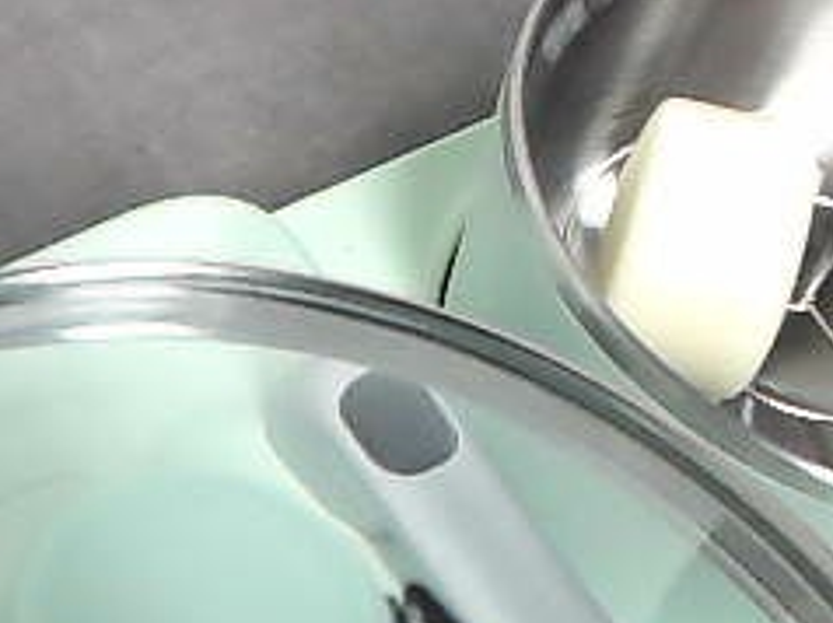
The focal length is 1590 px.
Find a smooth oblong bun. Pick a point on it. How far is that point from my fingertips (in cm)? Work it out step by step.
Where the fingertips would meet: at (189, 592), depth ≈ 13.3 cm
Smooth oblong bun: at (705, 243), depth ≈ 32.5 cm
Forward = object depth − fingertip depth = 32.5 − 13.3 = 19.2 cm
Right of the fingertips ≈ 10.5 cm
Down from the fingertips ≈ -3.3 cm
Total distance = √(forward² + right² + down²) = √(19.2² + 10.5² + (-3.3)²) = 22.1 cm
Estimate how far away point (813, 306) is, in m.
0.374
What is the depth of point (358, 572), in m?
0.108
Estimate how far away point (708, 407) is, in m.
0.275
